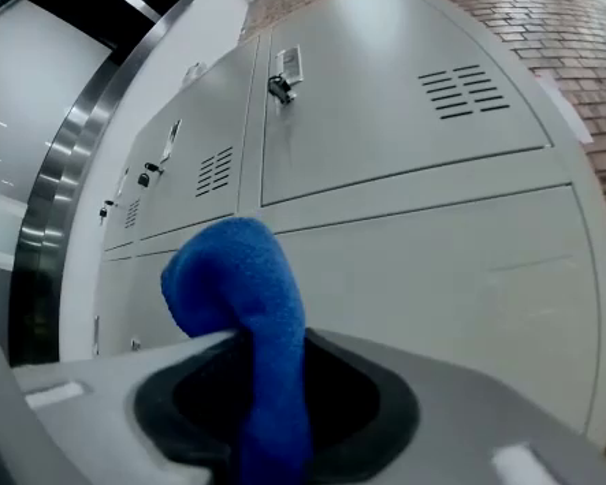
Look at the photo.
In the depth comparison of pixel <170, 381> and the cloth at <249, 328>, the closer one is pixel <170, 381>.
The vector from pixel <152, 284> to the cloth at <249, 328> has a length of 27.2 cm.
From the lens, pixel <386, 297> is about 13.6 cm away.
